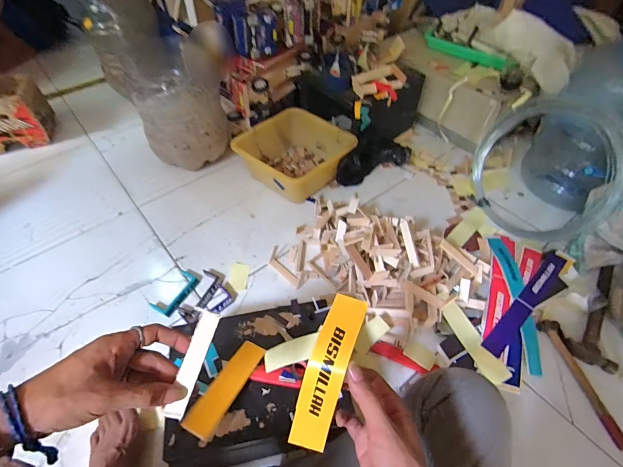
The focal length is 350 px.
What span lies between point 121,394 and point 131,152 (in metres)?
1.017

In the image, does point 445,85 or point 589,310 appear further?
point 445,85

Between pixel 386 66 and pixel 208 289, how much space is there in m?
0.754

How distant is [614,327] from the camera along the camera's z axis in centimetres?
70.7

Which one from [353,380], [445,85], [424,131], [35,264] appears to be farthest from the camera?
[424,131]

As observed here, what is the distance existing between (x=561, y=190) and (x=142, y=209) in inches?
44.66

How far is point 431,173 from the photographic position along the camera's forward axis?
1.057 m

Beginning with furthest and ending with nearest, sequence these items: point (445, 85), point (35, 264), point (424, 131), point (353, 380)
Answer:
point (424, 131) > point (445, 85) > point (35, 264) > point (353, 380)

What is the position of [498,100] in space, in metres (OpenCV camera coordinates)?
(0.506, -0.359, 0.956)

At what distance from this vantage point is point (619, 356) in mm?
687

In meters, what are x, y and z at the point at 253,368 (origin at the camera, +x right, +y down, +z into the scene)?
(-0.091, 0.212, 0.556)

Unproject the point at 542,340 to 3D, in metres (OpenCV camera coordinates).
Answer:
(0.472, 0.218, 0.723)

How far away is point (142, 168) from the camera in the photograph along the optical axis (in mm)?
1091

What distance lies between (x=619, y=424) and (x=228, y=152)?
1115 millimetres

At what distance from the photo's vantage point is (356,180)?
101.4 centimetres

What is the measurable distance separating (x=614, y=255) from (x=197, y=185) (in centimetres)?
106.8

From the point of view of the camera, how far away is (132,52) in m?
1.195

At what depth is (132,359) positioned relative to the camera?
13.84 inches

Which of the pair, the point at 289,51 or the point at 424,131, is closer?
the point at 289,51

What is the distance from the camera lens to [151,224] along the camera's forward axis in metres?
0.945

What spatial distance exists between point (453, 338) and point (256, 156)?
71.1cm

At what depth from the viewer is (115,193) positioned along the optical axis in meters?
1.024

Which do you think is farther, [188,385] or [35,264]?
[35,264]
